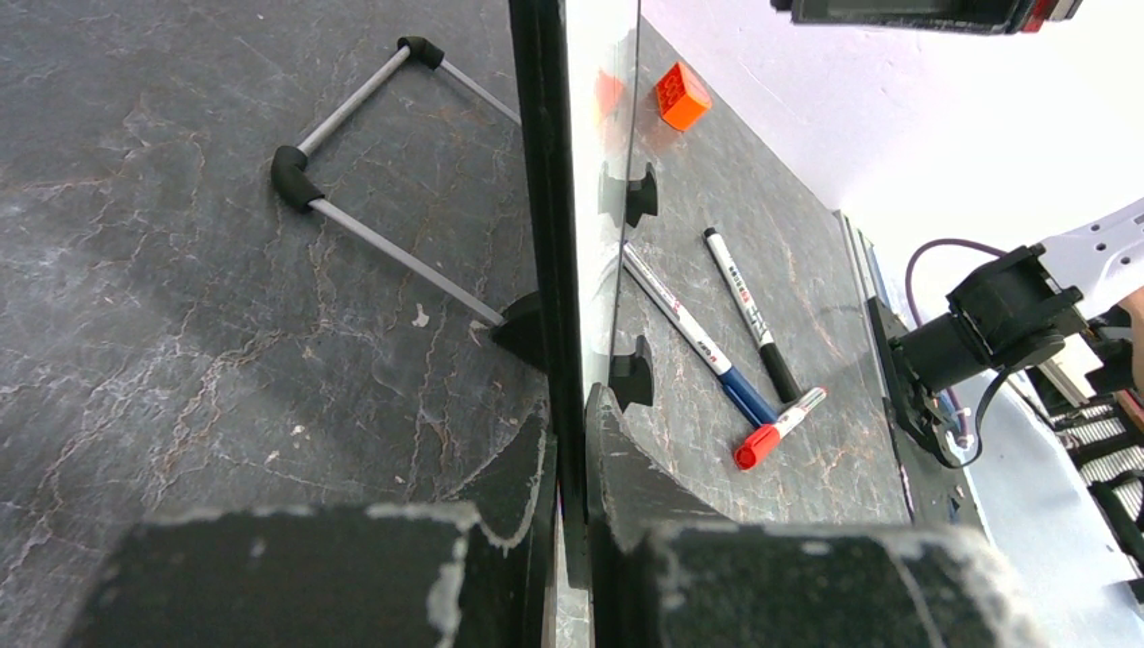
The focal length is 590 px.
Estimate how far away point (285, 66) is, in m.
0.242
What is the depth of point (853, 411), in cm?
44.7
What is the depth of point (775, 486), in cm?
31.7
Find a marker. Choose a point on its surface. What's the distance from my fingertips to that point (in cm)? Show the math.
Where the fingertips would meet: pixel (573, 398), depth ≈ 14.9 cm
Marker: pixel (784, 381), depth ≈ 38.0 cm
Ahead = object depth − fingertip depth = 38.0 − 14.9 = 23.1 cm
Right of the fingertips ≈ 13.4 cm
Down from the fingertips ≈ 1.7 cm
Straight-line distance = √(ahead² + right² + down²) = √(23.1² + 13.4² + 1.7²) = 26.8 cm
